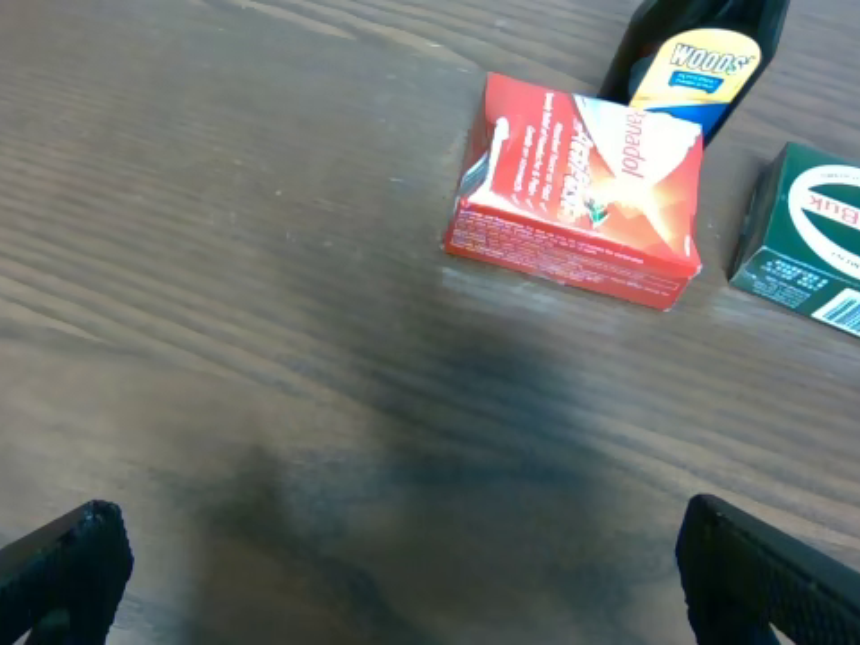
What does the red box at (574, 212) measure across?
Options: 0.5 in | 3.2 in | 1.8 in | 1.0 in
3.2 in
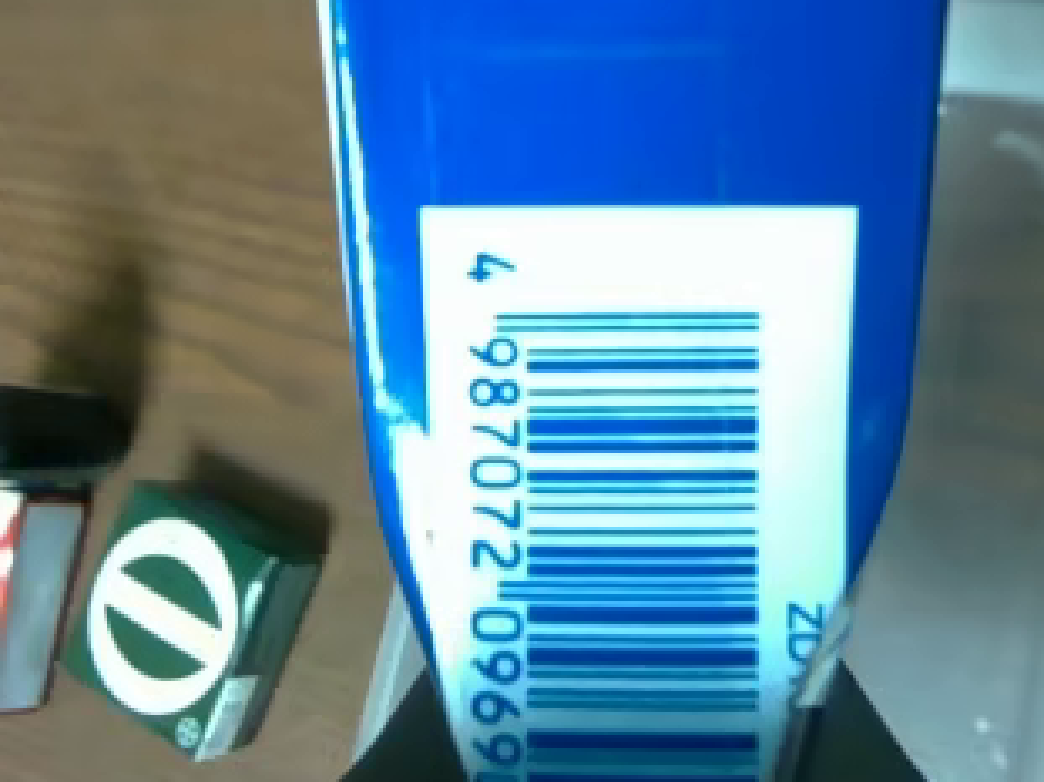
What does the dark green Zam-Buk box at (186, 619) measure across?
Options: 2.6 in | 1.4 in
2.6 in
